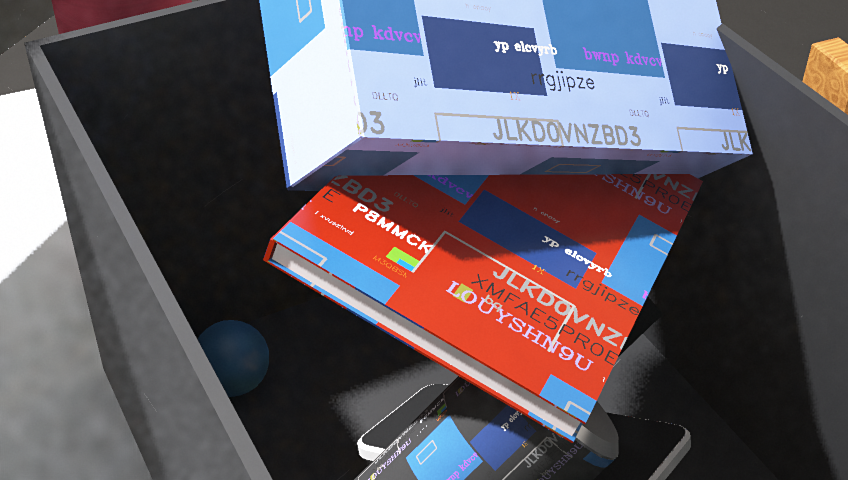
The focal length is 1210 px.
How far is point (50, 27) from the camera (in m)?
2.764
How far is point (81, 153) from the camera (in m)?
0.496
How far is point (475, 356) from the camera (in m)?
0.433
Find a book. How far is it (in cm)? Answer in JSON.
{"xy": [495, 272], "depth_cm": 47.3}
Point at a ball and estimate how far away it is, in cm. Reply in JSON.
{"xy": [236, 355], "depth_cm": 65.8}
